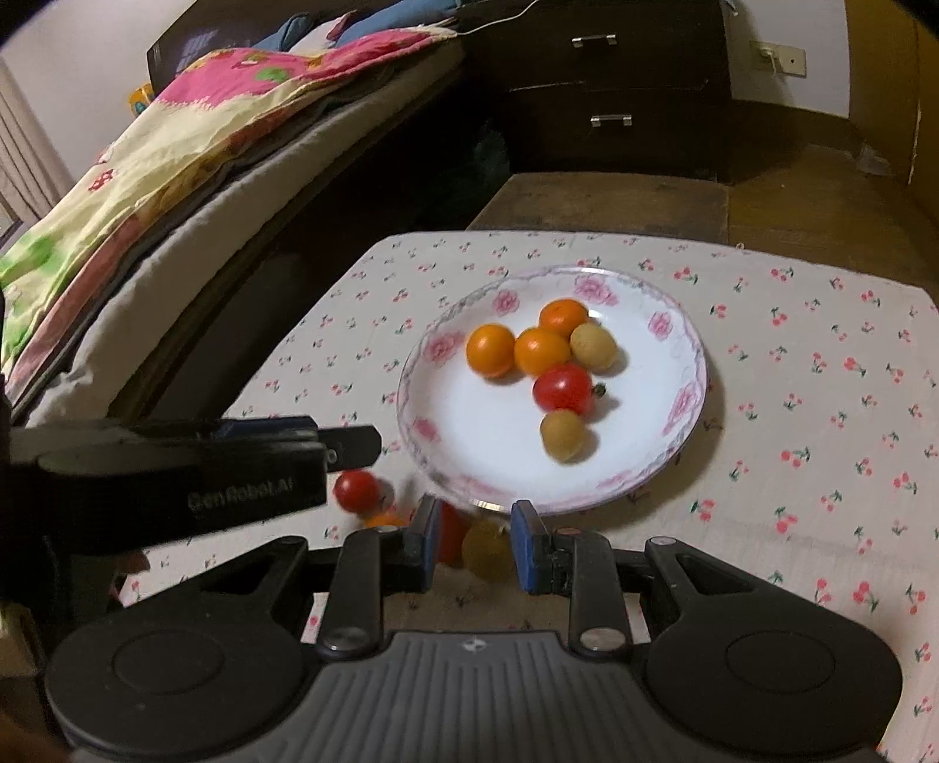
Question: Switching sharp focus from the orange @ (490,345) to the dark dresser, should the focus distance move nearer or farther?
Answer: Farther.

Question: To reach the dark dresser from the image centre, should the gripper move towards or away from the image's left edge?
Answer: Away from.

Question: In normalised coordinates running from -1 at the right edge to +1 at the left edge, is the cloth @ (803,478)'s horizontal coordinate positive or negative?
Answer: Negative.

